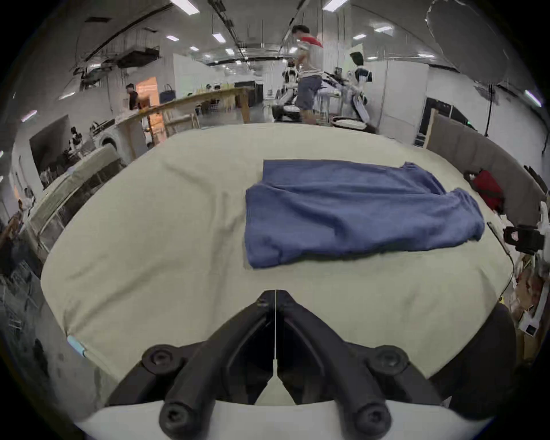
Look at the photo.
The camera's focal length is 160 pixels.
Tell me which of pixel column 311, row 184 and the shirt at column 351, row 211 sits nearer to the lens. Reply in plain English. Looks like the shirt at column 351, row 211.
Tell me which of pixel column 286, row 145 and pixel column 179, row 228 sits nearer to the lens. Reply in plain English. Looks like pixel column 179, row 228.
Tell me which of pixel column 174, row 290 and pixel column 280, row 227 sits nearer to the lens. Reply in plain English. Looks like pixel column 174, row 290.
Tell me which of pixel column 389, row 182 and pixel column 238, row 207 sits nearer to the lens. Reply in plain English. Looks like pixel column 238, row 207.
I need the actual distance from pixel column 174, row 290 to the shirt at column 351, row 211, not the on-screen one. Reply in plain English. Roughly 27.8 cm in a straight line.
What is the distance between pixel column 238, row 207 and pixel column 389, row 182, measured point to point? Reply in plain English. My estimate is 37.6 cm.
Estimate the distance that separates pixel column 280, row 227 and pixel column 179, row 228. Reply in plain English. Looks like 16.1 cm.
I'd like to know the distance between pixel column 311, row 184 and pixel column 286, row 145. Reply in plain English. Around 31.1 cm, point to point.
